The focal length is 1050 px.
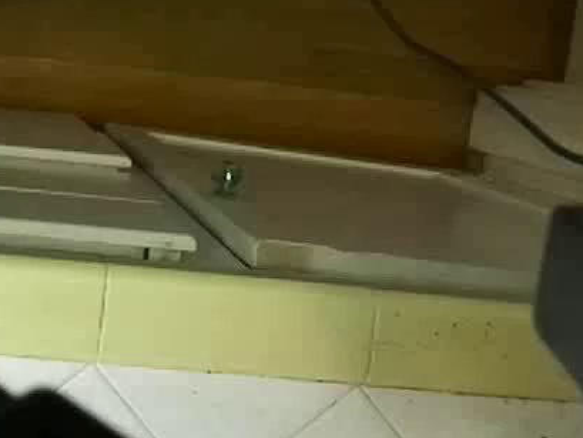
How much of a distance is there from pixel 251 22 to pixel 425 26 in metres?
0.26

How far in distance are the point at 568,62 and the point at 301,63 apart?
0.40 m

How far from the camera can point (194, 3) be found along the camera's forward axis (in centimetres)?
145.5

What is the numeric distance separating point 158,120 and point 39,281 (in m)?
0.94

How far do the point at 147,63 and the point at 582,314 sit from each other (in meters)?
1.33

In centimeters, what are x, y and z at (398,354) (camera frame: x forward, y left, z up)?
(62.7, -5.7, -7.6)

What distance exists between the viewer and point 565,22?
1.63 m

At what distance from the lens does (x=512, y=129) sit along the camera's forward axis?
156.0 cm

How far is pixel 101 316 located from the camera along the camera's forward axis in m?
0.57

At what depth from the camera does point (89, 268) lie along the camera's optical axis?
1.850 ft

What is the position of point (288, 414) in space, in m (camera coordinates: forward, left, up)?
(0.617, 0.004, -0.110)

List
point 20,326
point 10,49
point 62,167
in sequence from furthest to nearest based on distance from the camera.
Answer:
point 10,49 → point 62,167 → point 20,326

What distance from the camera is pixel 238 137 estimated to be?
4.964 feet

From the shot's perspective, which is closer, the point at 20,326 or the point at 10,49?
the point at 20,326

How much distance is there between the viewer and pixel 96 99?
4.724 ft

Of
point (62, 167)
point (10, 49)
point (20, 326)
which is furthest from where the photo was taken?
point (10, 49)

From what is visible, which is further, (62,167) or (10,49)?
(10,49)

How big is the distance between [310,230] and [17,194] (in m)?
0.20

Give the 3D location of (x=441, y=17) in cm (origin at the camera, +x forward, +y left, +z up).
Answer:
(157.0, -20.9, 29.1)

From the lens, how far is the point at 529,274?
0.69 m

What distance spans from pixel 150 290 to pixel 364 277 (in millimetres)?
140

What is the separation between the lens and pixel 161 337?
1.914ft
